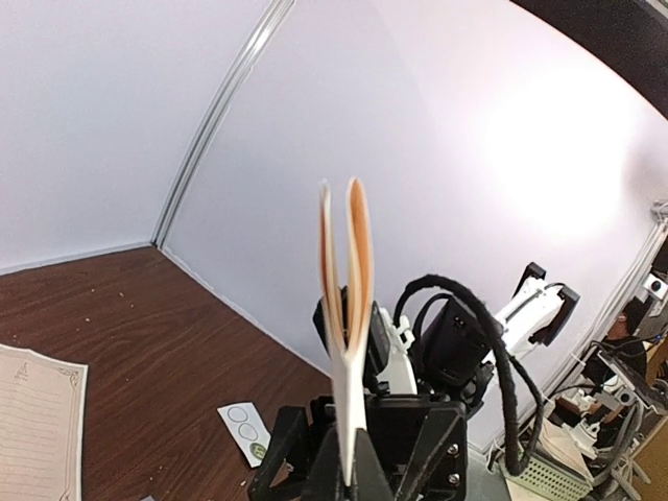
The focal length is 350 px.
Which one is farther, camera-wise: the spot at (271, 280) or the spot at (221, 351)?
the spot at (271, 280)
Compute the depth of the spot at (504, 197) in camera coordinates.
660 millimetres
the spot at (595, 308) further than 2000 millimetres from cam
no
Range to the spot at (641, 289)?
590 millimetres
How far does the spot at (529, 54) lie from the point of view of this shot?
598 millimetres
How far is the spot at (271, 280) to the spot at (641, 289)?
859 millimetres
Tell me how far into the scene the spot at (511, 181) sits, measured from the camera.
651 millimetres
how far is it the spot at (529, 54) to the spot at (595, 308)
573 millimetres
